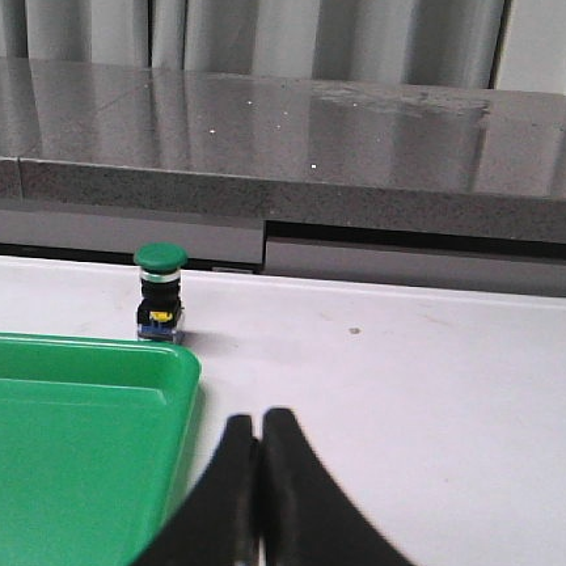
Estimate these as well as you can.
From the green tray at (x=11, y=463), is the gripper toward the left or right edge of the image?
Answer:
right
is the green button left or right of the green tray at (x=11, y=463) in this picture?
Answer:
right
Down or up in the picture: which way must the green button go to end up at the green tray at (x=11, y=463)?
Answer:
down
